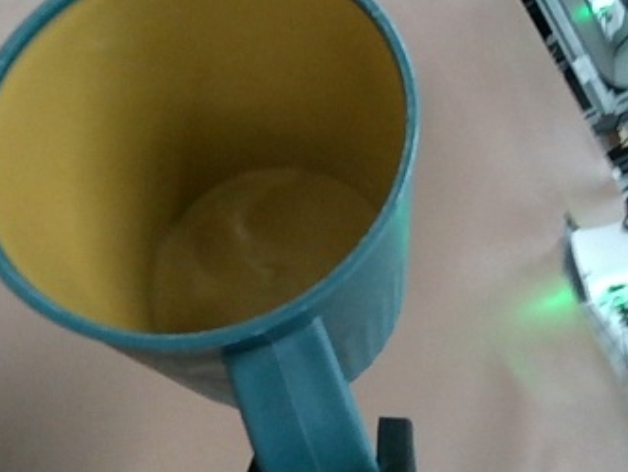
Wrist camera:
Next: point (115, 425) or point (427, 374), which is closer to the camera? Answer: point (115, 425)
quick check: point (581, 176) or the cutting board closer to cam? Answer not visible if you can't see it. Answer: not visible
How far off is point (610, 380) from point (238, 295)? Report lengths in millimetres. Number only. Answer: 1044
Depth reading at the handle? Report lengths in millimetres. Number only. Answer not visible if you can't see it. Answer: 111
